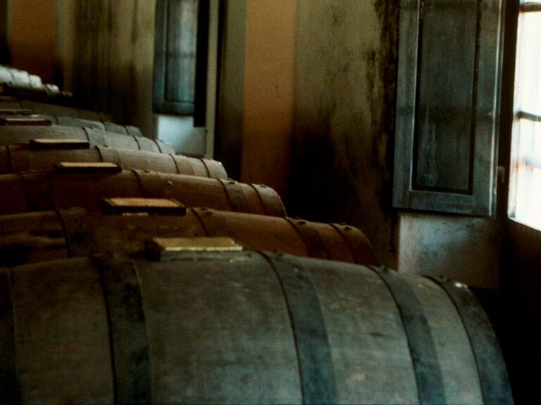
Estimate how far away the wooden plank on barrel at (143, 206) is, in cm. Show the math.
Opposite edges: (102, 205), (185, 206)
Actual size ≈ 28.2 cm
Apparent size = √((185 - 102)² + (206 - 205)²) = 83 px
Focal length ≈ 940 px
Depth = focal length · actual size / apparent size = 940 · 28.2 / 83 = 319.4 cm
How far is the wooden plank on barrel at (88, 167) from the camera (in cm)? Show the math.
Opposite edges: (54, 167), (121, 167)
Actual size ≈ 28.1 cm
Apparent size = 121 - 54 = 67 px
Depth = focal length · actual size / apparent size = 940 · 28.1 / 67 = 394.2 cm
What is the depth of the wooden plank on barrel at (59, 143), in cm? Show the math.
Opposite edges: (28, 143), (90, 143)
Actual size ≈ 30.7 cm
Apparent size = 90 - 28 = 62 px
Depth = focal length · actual size / apparent size = 940 · 30.7 / 62 = 465.5 cm
